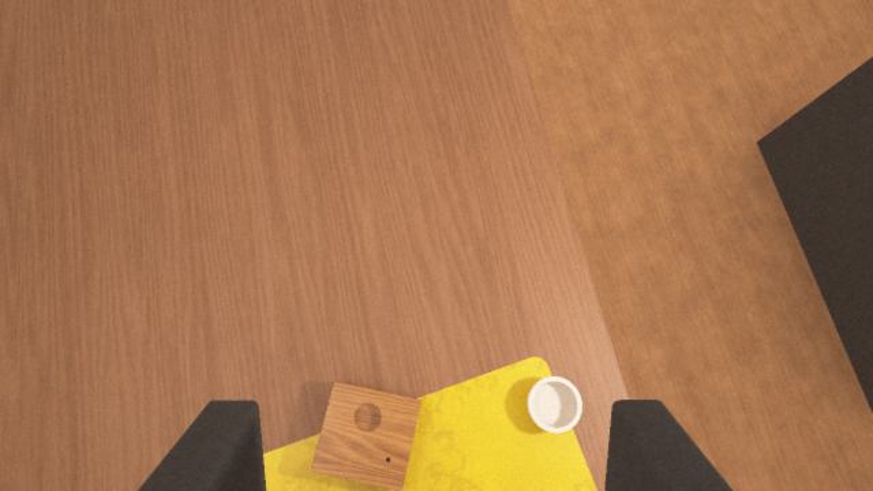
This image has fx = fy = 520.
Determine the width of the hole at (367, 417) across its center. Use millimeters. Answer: 26
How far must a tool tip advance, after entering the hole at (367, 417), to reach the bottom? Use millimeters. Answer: 9
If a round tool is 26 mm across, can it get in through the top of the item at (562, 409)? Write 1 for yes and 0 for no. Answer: 1
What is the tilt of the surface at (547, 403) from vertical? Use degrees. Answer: 90
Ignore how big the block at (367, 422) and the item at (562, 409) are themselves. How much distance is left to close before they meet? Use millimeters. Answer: 105
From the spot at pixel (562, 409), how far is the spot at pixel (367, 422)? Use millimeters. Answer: 195
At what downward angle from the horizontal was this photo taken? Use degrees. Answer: 74
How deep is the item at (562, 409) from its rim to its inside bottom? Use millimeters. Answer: 18
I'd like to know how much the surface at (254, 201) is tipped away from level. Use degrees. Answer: 0
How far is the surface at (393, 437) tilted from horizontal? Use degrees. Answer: 0
